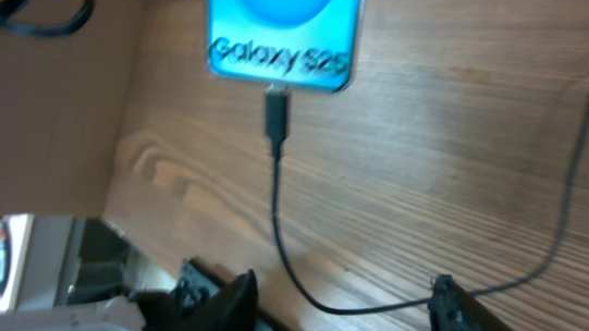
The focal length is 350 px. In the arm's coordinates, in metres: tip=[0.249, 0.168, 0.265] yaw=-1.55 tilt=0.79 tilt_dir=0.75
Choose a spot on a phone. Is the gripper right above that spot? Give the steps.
Phone: pixel (284, 10)
Spot straight below the gripper: (513, 234)
Error right in the picture ≈ -0.045 m
Error up in the picture ≈ 0.105 m
Picture right, in the arm's axes = (cos(yaw), sin(yaw)) = (cos(-1.55), sin(-1.55)) = (0.021, -1.000)
Picture up, in the arm's axes = (-sin(yaw), cos(yaw)) = (1.000, 0.021)
Move = error right × picture right + error up × picture up = -0.045 × (0.021, -1.000) + 0.105 × (1.000, 0.021) = (0.104, 0.047) m
Goal = tip + move = (0.249, 0.168) + (0.104, 0.047) = (0.353, 0.215) m
Length of the move = √(0.104² + 0.047²) = 0.114 m
Lined up (within 0.02 m)? 0.114 ≥ 0.02, so no
